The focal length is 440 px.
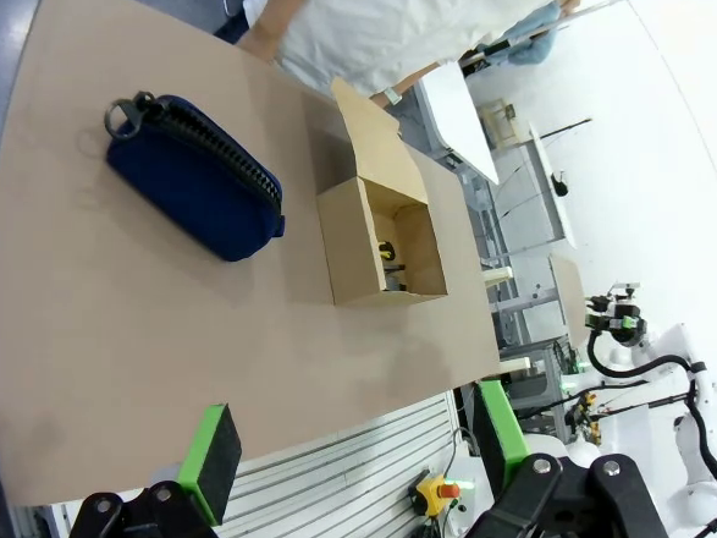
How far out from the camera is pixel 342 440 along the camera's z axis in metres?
0.800

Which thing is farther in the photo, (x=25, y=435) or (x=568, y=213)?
(x=568, y=213)

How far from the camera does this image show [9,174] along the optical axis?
0.315 meters

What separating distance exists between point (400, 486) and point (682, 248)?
3826 millimetres

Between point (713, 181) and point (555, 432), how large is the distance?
289.1 centimetres

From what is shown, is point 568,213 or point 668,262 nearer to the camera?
point 668,262

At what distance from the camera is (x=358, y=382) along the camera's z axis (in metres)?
0.668

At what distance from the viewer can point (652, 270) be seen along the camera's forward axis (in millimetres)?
3483

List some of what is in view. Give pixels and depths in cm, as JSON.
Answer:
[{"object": "pouch", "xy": [199, 173], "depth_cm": 43.6}]

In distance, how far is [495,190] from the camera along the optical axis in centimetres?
421.6

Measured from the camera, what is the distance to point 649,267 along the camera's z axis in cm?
350.2

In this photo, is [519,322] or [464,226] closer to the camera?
[464,226]

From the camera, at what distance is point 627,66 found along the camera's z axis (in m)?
3.550

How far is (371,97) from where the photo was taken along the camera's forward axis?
0.968 m

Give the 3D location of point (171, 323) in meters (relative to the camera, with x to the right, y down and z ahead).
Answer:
(-0.196, 0.057, 0.435)

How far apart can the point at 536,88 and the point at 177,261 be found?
458.5 cm

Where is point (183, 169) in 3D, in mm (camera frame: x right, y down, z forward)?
(-181, -104, 429)

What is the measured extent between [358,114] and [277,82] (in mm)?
150
